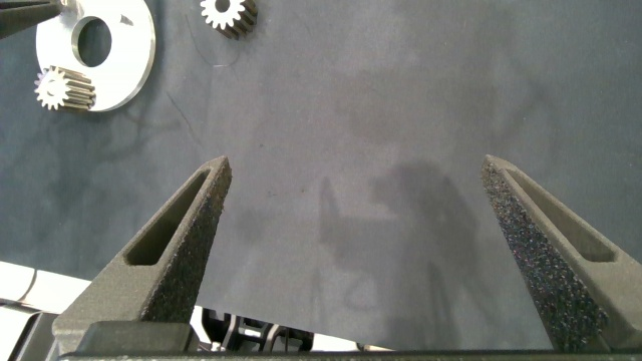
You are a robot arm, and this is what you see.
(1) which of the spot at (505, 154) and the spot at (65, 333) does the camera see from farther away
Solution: The spot at (505, 154).
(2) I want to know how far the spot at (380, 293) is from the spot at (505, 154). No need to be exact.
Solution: Roughly 0.15 metres.
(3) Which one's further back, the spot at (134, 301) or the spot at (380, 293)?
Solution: The spot at (380, 293).
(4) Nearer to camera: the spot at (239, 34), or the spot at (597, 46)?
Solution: The spot at (597, 46).
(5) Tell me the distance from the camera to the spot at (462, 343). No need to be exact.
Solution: Roughly 0.27 metres.
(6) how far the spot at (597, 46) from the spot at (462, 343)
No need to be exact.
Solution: Roughly 0.25 metres.
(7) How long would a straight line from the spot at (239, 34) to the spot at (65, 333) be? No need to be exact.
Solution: Roughly 0.29 metres.
